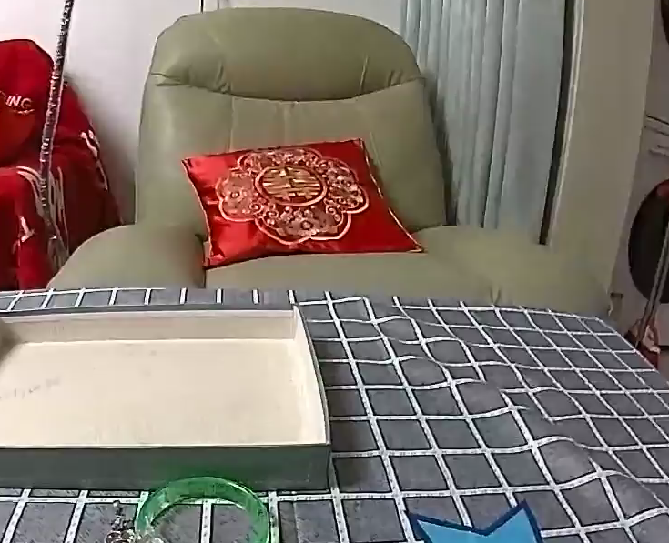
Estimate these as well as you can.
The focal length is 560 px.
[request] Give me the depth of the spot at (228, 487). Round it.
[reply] 30 cm
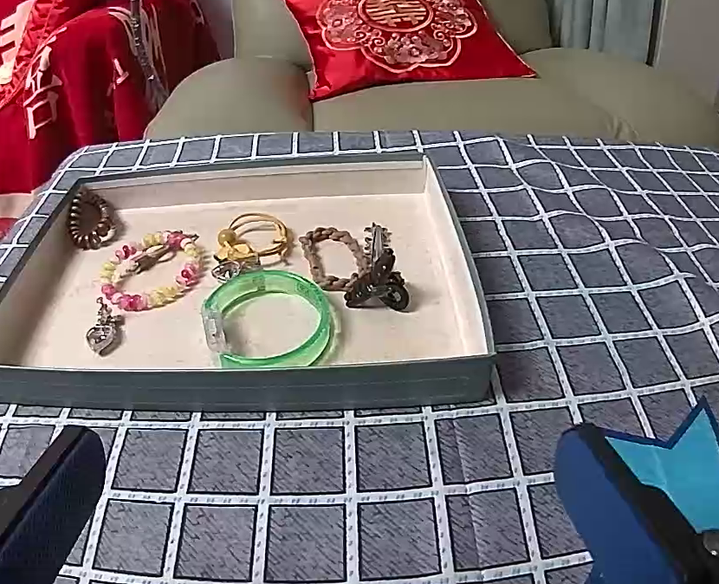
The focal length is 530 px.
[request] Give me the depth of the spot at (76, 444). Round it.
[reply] 9 cm
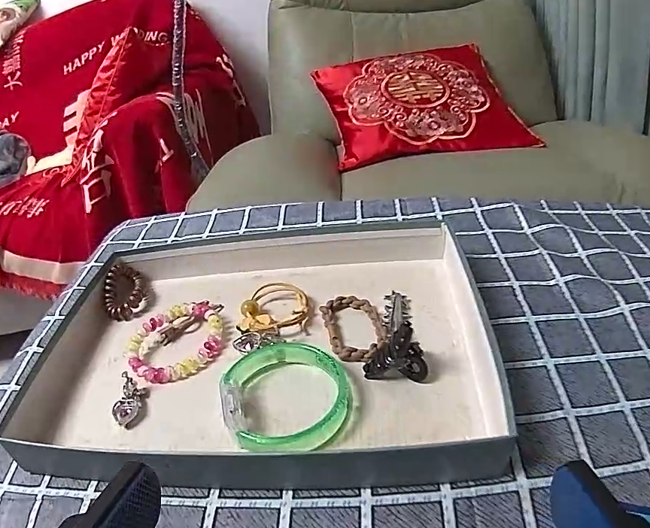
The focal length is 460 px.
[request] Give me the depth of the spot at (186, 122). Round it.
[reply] 87 cm
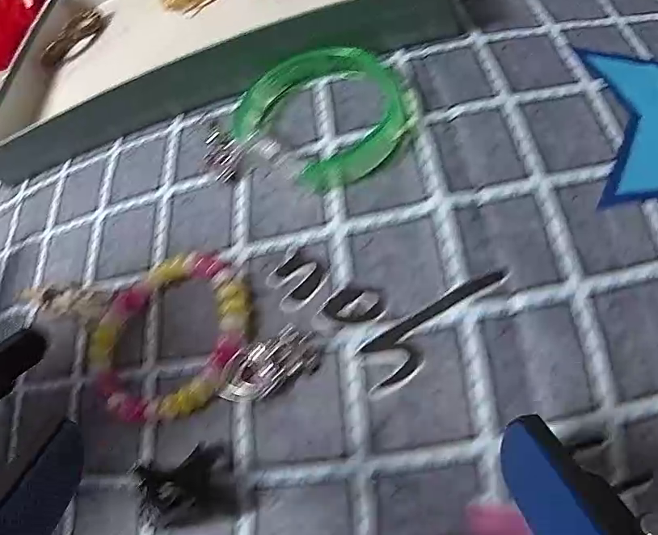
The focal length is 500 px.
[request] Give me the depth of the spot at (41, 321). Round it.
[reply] 21 cm
